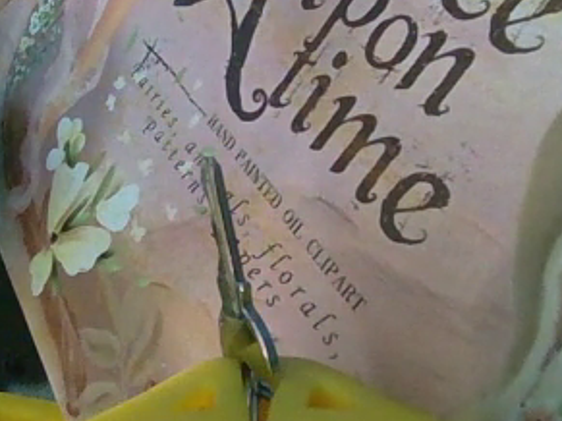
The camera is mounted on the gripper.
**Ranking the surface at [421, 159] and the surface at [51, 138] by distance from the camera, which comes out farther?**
The surface at [51, 138] is farther.

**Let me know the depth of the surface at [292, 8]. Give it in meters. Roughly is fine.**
Roughly 0.12m.

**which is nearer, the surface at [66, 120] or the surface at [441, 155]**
That's the surface at [441, 155].

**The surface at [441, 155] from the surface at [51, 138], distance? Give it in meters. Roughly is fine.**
I'd say 0.09m.

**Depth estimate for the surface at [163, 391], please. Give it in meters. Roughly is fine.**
Roughly 0.08m from the viewpoint.

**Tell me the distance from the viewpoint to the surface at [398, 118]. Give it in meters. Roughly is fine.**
About 0.10m from the camera.

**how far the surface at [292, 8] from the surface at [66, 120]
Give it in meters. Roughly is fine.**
Close to 0.06m.

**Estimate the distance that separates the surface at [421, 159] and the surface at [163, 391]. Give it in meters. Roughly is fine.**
Best guess: 0.04m.

